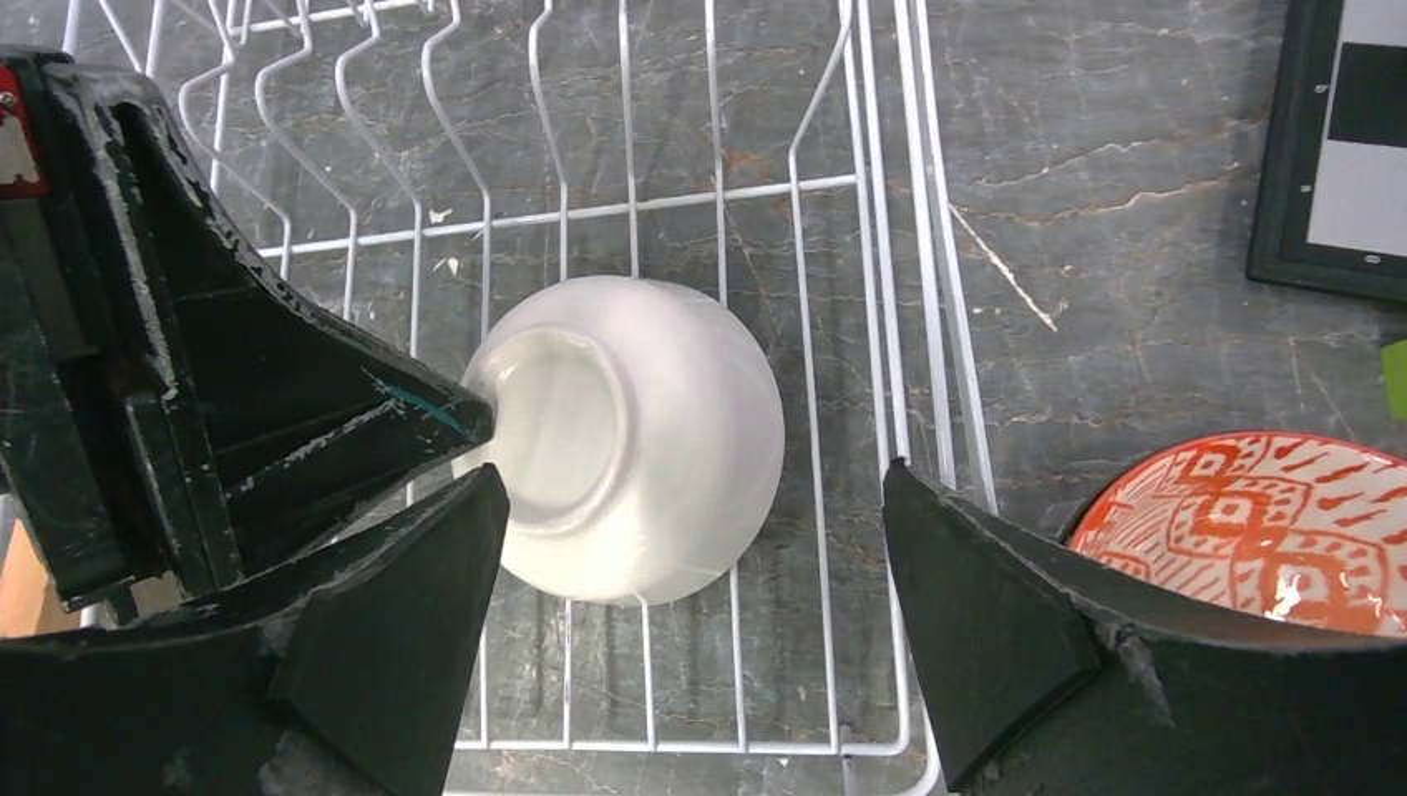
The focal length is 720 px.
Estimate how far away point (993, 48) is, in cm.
27.9
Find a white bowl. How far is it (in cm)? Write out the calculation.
Position in the image: (618, 368)
Opposite edges: (600, 602), (639, 281)
Apparent size = √((639 - 600)² + (602 - 281)²) = 323 px
Physical size ≈ 9.4 cm
Depth = focal length · physical size / apparent size = 720 · 9.4 / 323 = 21.0 cm
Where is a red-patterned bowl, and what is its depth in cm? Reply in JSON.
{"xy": [1253, 521], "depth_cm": 20.2}
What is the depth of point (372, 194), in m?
0.32
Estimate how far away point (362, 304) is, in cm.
31.2
